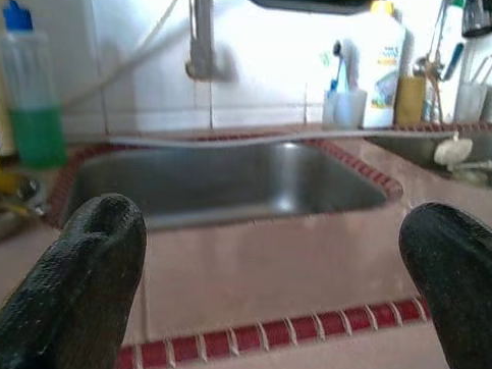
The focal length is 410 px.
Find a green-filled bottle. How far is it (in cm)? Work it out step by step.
Pixel: (26, 95)
Opposite edges: (17, 4), (43, 168)
Span in pixels = √((43 − 17)² + (168 − 4)²) = 166 px
Real span ≈ 19.9 cm
Depth = focal length × real span / span in pixels = 410 × 19.9 / 166 = 49.2 cm
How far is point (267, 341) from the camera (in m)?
0.257
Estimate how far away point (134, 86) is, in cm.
69.9
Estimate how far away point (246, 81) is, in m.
0.751
